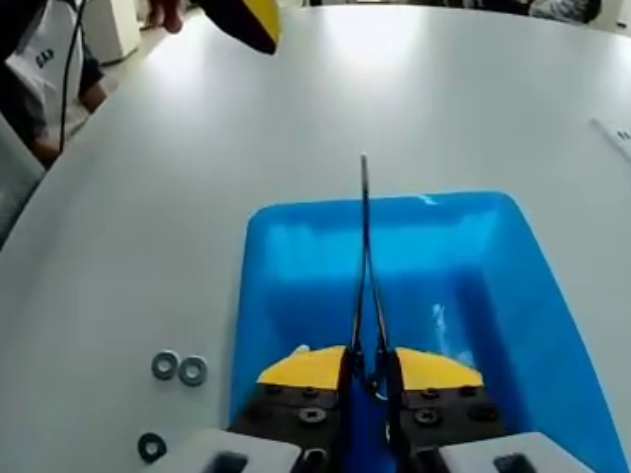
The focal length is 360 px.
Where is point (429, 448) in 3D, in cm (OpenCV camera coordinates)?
(2.0, 4.3, 6.1)

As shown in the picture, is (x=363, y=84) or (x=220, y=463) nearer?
(x=220, y=463)

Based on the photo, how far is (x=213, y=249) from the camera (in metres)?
0.21

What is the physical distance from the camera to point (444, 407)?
7.3 centimetres

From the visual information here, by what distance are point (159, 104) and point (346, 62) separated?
0.737 feet

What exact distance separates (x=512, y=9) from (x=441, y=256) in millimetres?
2456

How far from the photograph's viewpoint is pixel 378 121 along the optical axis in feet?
0.96

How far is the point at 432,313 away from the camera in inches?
6.72

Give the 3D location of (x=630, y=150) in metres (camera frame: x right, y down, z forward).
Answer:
(0.305, -0.075, 0.244)

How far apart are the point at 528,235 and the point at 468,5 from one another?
2293 mm

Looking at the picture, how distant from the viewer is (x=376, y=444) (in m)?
0.13

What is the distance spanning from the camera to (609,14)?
1967 millimetres

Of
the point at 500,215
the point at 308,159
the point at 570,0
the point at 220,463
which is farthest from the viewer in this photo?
the point at 570,0

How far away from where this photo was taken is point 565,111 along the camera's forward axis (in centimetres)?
29.4

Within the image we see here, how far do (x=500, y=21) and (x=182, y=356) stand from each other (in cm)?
71.8

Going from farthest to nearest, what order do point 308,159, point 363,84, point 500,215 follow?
point 363,84 > point 308,159 > point 500,215

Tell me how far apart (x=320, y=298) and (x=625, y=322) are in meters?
0.18

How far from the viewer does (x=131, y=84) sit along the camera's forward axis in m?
0.41

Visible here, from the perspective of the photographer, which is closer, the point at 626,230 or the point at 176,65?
the point at 626,230

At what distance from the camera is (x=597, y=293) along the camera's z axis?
0.16 m

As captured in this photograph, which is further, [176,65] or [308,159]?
[176,65]

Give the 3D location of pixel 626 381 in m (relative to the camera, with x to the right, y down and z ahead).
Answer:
(0.155, 0.086, 0.124)

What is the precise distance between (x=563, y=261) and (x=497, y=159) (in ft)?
0.34
